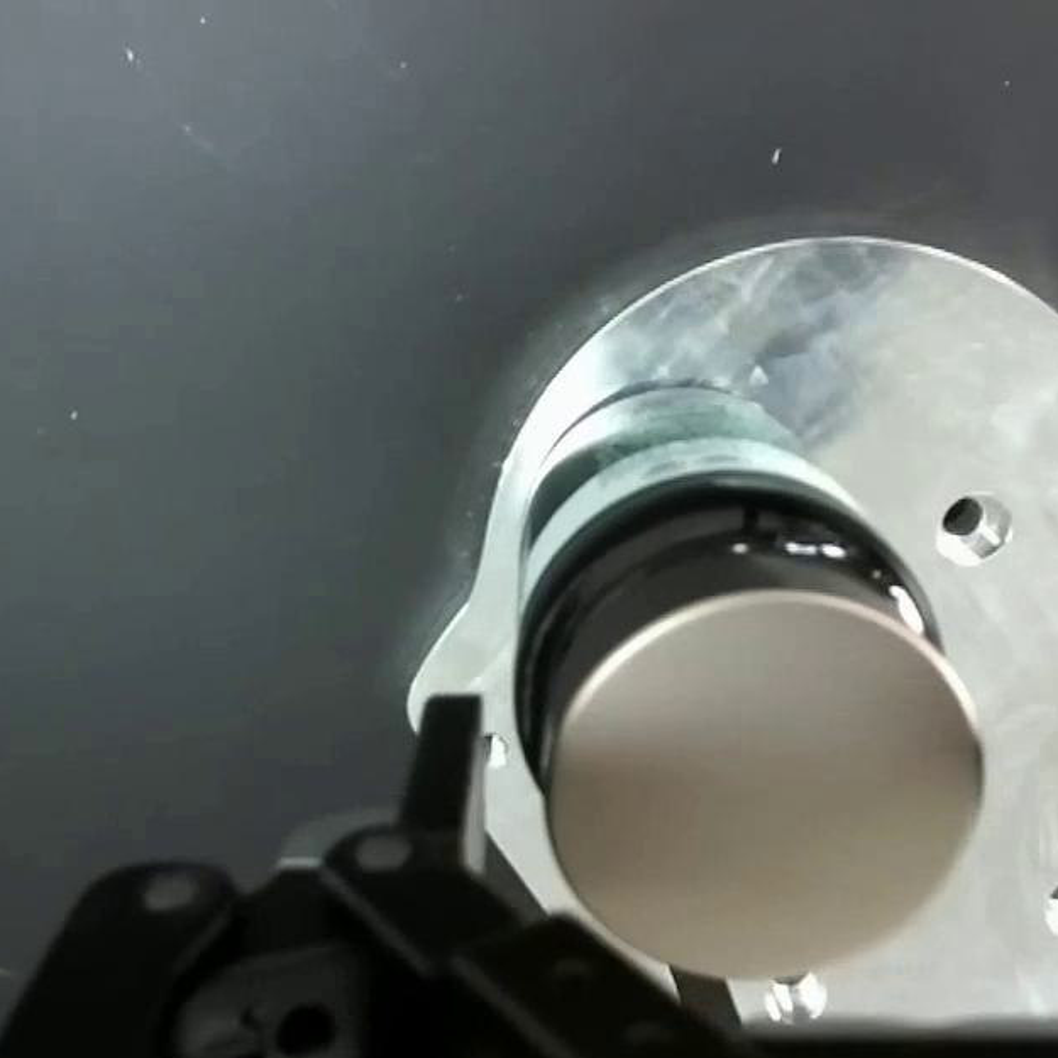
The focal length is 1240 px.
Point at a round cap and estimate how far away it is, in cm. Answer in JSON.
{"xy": [765, 755], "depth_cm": 14.9}
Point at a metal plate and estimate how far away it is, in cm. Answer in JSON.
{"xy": [938, 386], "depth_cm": 25.3}
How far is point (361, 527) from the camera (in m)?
0.283
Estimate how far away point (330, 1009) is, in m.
0.114
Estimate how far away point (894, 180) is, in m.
0.258
